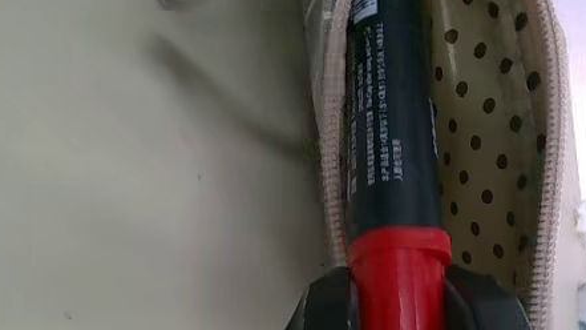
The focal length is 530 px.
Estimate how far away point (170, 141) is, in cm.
14.8
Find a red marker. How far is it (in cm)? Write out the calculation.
Pixel: (395, 127)
Endpoints: (348, 185), (439, 182)
Apparent size = √((439 - 348)² + (185 - 182)²) = 91 px
Actual size ≈ 1.8 cm
Depth = focal length · actual size / apparent size = 530 · 1.8 / 91 = 10.5 cm
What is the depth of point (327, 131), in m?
0.128
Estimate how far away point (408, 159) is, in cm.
10.6
